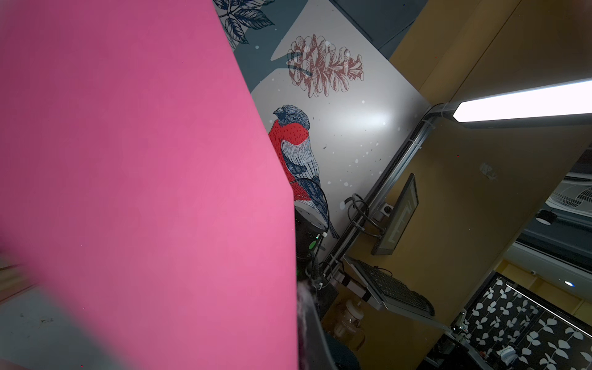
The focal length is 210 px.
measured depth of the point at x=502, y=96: 46.5 cm
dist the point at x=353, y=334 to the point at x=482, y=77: 101.1 cm
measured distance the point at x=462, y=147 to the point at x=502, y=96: 36.5 cm
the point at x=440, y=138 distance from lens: 75.9 cm
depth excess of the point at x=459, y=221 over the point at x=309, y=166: 15.6 cm
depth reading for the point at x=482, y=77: 75.8 cm
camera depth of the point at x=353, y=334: 78.5 cm
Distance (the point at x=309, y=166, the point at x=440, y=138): 50.0 cm
